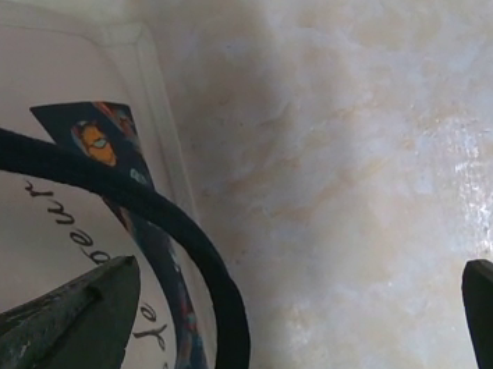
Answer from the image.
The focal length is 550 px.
To grasp the navy strap seen at (x=13, y=152), the jaws have to slide left.
The approach-axis offset between the TCP and the navy strap seen at (x=13, y=152) is 3 centimeters.
